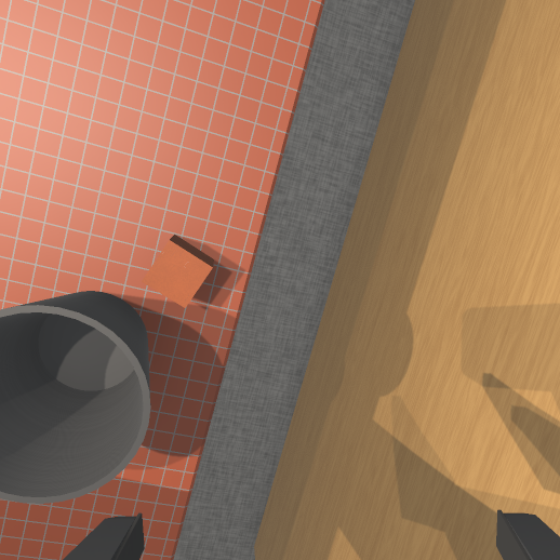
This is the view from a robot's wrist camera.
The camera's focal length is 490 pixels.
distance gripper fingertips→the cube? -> 176 millimeters, roughly.
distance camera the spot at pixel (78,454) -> Maybe 234 millimeters.
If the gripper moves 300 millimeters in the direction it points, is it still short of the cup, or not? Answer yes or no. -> no
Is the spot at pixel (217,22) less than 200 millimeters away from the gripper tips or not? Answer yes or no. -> no
